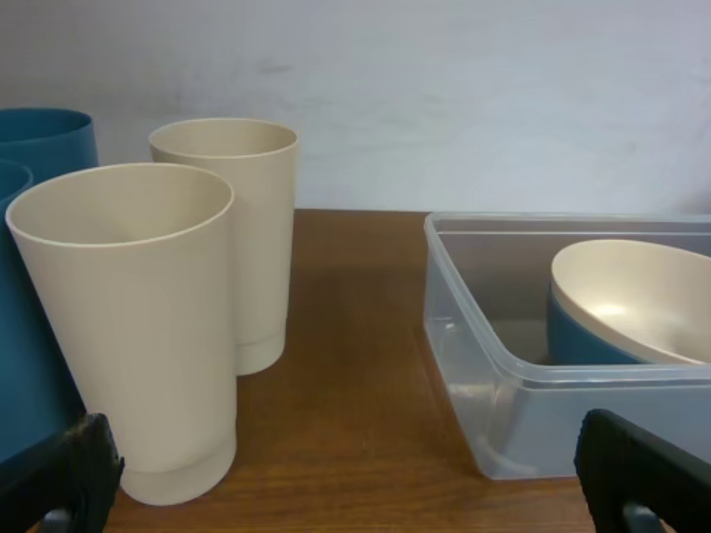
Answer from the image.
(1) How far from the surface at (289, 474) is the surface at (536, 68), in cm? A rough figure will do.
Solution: 52 cm
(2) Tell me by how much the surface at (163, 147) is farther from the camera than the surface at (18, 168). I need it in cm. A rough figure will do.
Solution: 5 cm
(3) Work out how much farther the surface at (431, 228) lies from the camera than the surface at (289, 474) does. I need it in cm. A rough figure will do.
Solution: 7 cm
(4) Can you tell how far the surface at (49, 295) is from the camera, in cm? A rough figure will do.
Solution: 19 cm
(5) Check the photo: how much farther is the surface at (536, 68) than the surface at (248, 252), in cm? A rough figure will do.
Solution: 27 cm
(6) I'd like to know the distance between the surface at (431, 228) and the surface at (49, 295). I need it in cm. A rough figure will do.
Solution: 25 cm
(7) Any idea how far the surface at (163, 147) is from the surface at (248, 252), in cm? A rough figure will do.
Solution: 8 cm
